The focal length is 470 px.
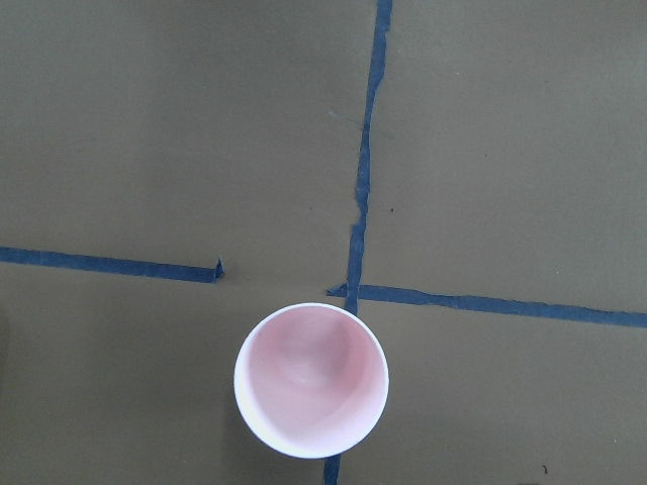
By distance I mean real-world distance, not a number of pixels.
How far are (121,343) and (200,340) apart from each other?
0.172 ft

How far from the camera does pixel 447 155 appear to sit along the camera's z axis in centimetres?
31.6

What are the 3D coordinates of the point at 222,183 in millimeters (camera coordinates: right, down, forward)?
(-68, -39, 314)

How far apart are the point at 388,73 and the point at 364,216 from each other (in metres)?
0.099

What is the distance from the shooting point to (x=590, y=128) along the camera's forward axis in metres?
0.317

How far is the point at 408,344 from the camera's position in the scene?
314mm

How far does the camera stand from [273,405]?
266 mm

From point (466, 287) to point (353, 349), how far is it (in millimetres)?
88

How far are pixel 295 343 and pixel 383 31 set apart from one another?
218mm

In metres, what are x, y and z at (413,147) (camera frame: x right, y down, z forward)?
(0.060, -0.064, 0.316)

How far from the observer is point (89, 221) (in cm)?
31.2

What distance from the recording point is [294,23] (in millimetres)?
315

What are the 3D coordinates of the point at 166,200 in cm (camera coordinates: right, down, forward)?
(-10.6, -2.7, 31.3)

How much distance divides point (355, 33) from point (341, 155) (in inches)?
3.26

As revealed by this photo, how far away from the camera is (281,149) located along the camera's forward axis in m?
0.315

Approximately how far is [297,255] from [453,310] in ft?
0.365

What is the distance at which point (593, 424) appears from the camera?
316mm

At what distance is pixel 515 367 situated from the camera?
31.5 cm
